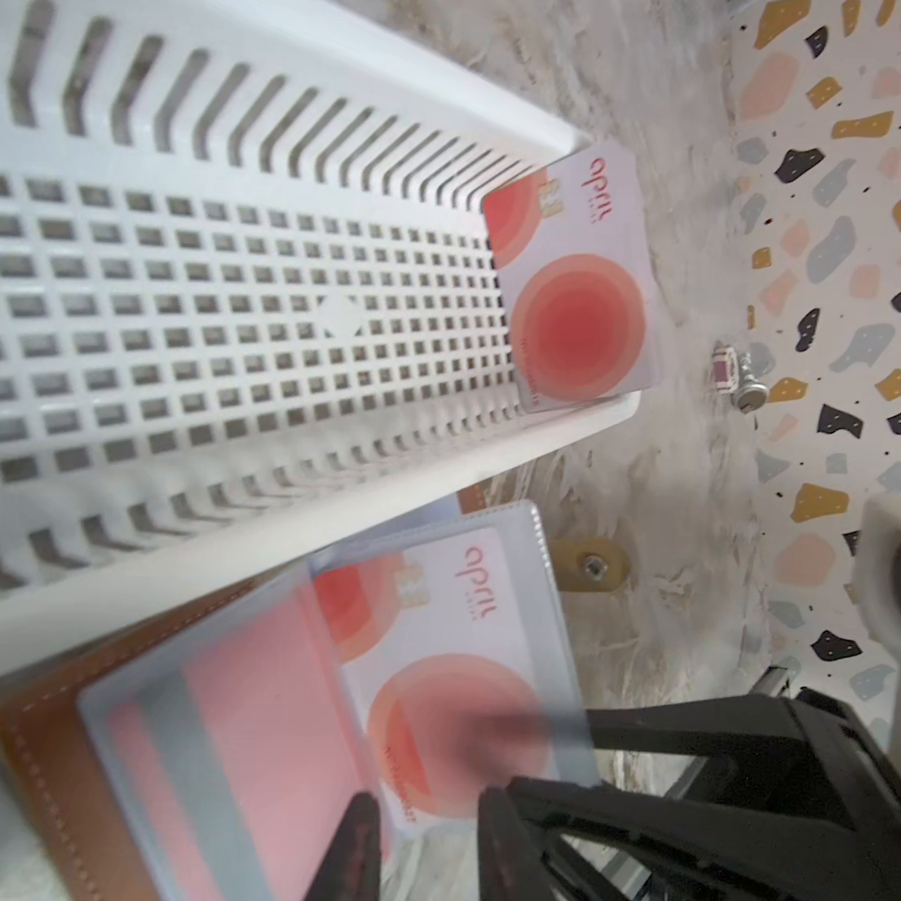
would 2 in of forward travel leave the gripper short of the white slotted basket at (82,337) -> yes
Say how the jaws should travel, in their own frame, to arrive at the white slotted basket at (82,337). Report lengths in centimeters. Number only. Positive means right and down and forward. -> (-7.5, -6.6, 6.4)
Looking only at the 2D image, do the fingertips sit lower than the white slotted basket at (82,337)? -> yes
